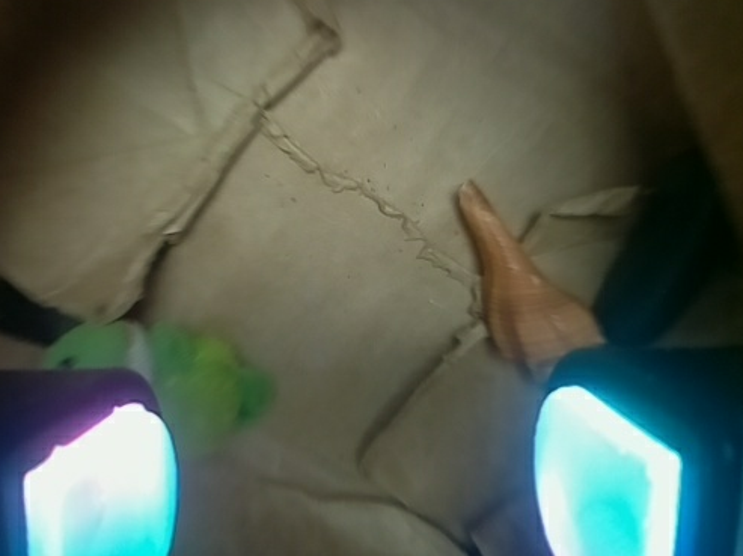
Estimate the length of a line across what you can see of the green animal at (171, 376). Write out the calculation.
True size ≈ 6.3 cm
Opposite edges: (89, 324), (247, 425)
Apparent size = √((247 − 89)² + (425 − 324)²) = 188 px
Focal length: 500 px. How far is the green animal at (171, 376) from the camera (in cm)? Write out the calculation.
Depth = focal length × true size / apparent size = 500 × 6.3 / 188 = 16.8 cm
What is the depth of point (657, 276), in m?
0.157
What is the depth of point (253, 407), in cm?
17.5
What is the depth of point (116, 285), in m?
0.157
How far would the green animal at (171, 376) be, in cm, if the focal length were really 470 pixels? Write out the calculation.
Depth = focal length × true size / apparent size = 470 × 6.3 / 188 = 15.8 cm
